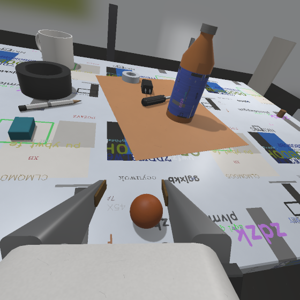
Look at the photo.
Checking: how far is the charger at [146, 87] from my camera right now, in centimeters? 52
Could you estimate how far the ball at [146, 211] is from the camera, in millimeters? 199
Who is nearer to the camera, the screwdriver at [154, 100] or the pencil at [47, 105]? pencil
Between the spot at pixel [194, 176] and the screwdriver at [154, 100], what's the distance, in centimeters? 25
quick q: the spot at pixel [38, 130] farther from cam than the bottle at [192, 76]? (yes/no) no
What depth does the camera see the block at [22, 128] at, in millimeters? 289
